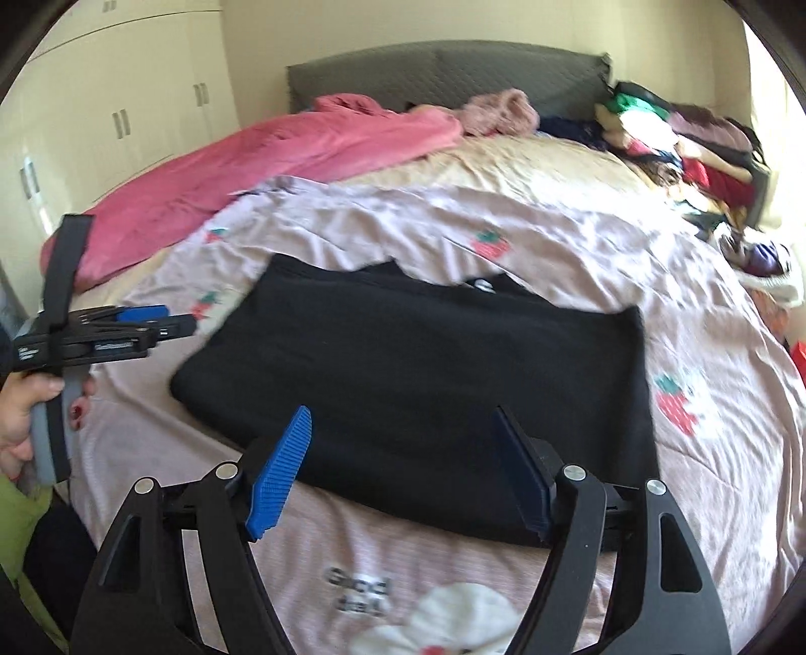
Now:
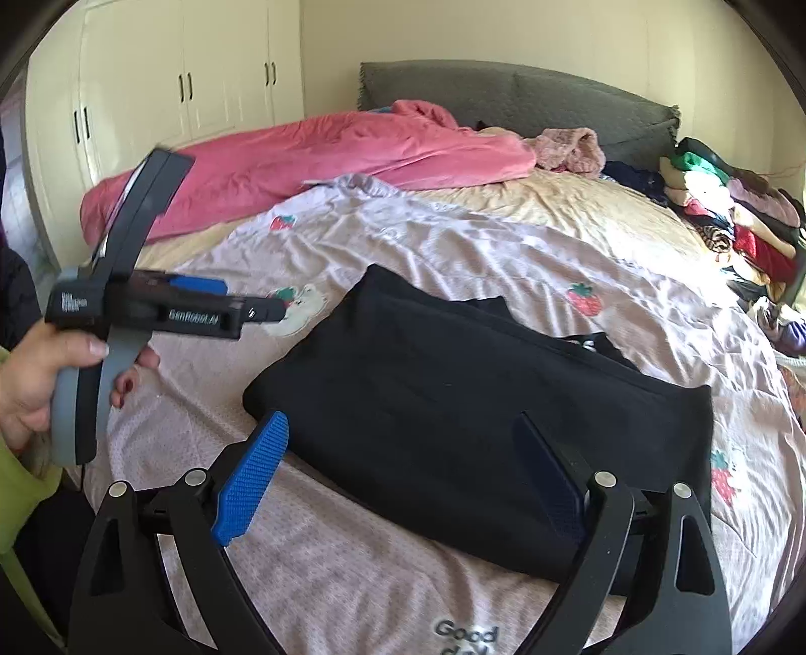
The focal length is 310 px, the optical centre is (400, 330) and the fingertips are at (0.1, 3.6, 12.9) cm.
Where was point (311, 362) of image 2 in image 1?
[220, 350]
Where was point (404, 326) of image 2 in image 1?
[294, 301]
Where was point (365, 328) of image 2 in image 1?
[265, 311]
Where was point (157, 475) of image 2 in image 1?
[118, 467]
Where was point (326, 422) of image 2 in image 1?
[231, 395]
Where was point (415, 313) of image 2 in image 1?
[307, 289]
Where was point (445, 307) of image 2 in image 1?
[336, 278]
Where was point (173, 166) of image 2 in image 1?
[78, 226]
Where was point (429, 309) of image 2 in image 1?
[320, 282]
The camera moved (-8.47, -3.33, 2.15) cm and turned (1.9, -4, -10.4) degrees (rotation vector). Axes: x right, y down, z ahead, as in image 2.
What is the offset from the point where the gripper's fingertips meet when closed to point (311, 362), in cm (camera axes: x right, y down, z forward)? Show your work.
In image 1: (220, 350)
Lens distortion: too large to triangulate
Depth by eye ≈ 27.0 cm
Right of the camera ≈ -8.1 cm
Down from the camera ≈ 2.9 cm
From the fingertips = (right, down, depth) − fingertips = (-8.1, 2.9, 27.0) − (0.1, 3.6, 12.9) = (-8.2, -0.7, 14.1) cm
Between the fingers? no
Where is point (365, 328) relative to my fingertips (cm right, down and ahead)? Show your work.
In image 1: (265, 311)
Lens distortion: too large to triangulate
Depth by eye ≈ 29.5 cm
Right of the camera = (x − centre x) × depth / focal length = (365 − 400) × 29.5 / 310 = -3.3 cm
Down from the camera = (y − centre y) × depth / focal length = (328 − 330) × 29.5 / 310 = -0.2 cm
From the fingertips = (right, down, depth) − fingertips = (-3.3, -0.2, 29.5) − (0.1, 3.6, 12.9) = (-3.4, -3.8, 16.6) cm
Between the fingers? no
